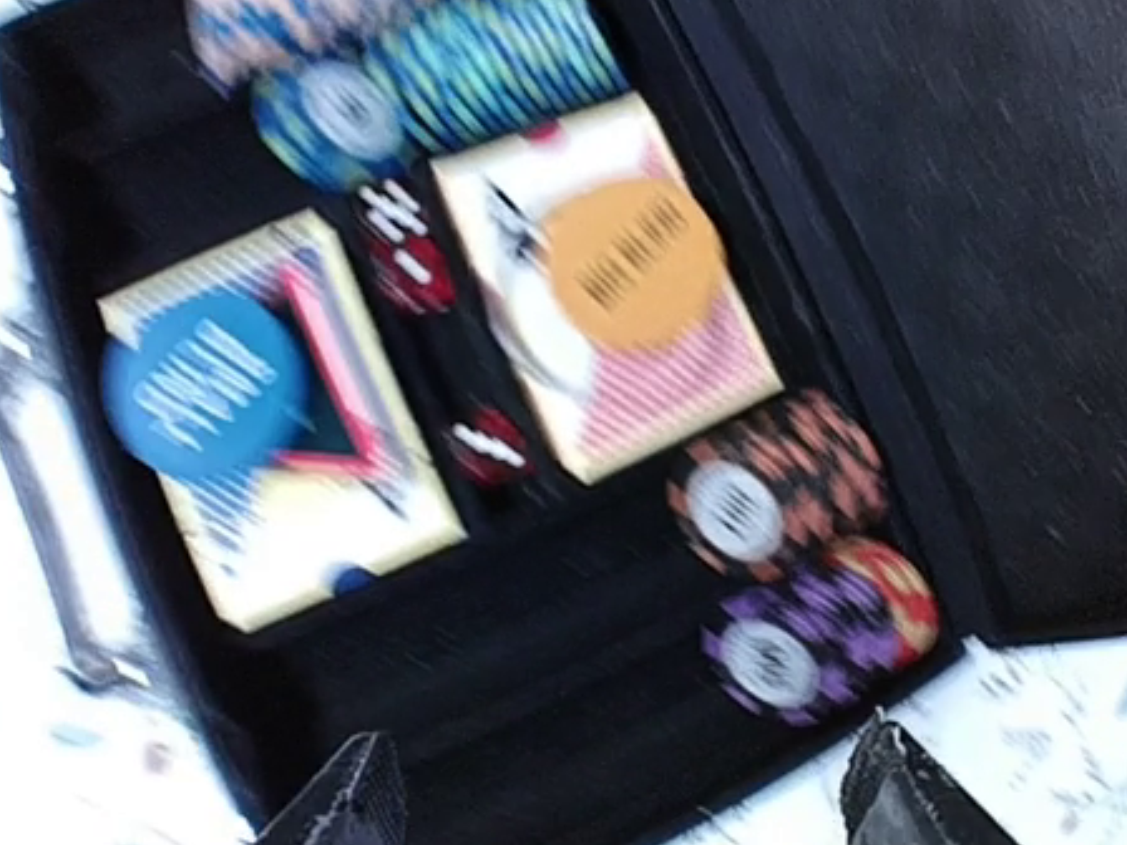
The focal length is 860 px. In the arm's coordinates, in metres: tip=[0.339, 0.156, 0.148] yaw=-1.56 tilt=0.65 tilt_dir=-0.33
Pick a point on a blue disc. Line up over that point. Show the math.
Blue disc: at (205, 401)
Spot straight below the gripper: (500, 607)
Error right in the image ≈ -0.075 m
Error up in the image ≈ 0.054 m
Image right, in the arm's axes = (cos(yaw), sin(yaw)) = (cos(-1.56), sin(-1.56)) = (0.011, -1.000)
Image up, in the arm's axes = (-sin(yaw), cos(yaw)) = (1.000, 0.011)
Move = error right × image right + error up × image up = -0.075 × (0.011, -1.000) + 0.054 × (1.000, 0.011) = (0.053, 0.076) m
Goal = tip + move = (0.339, 0.156) + (0.053, 0.076) = (0.392, 0.232) m
Length of the move = √(0.053² + 0.076²) = 0.093 m
Already lined up (within 0.02 m)? 0.093 ≥ 0.02, so no
